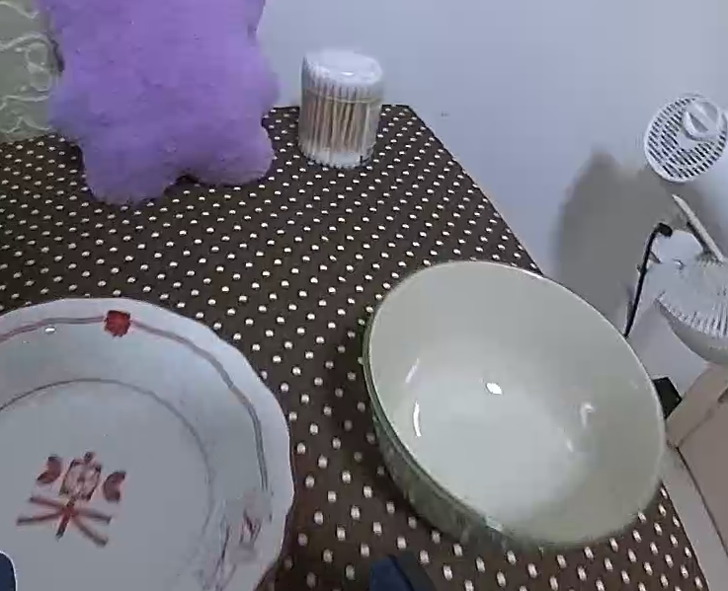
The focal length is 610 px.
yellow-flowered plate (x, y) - No yellow-flowered plate in view
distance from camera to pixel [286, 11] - 17 in
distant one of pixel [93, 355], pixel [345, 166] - Pixel [345, 166]
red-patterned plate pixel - [78, 486]
